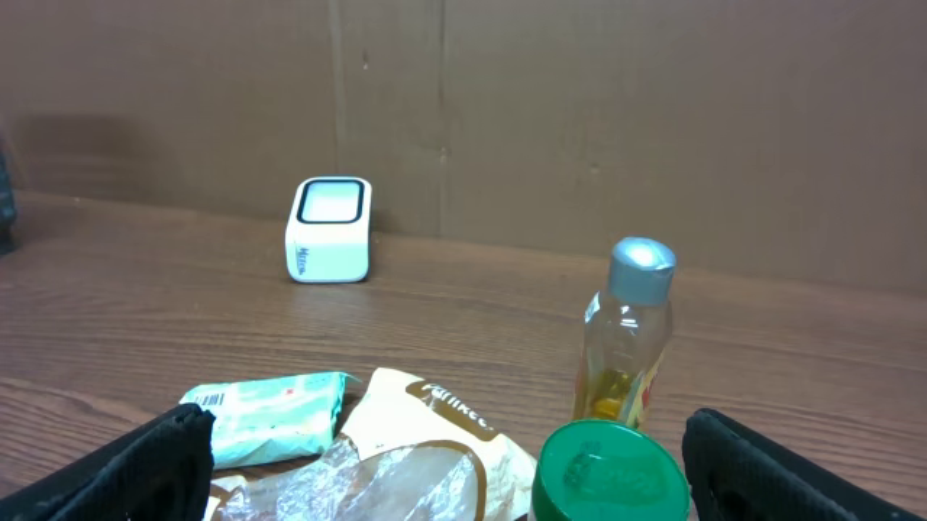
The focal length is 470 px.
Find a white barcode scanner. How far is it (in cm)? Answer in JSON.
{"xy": [326, 239], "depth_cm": 50.5}
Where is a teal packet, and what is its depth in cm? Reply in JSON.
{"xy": [275, 413], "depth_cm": 31.2}
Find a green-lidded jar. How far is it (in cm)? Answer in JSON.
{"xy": [610, 476], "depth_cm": 20.6}
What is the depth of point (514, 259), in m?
0.595
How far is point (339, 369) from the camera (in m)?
0.392
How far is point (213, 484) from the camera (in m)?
0.265
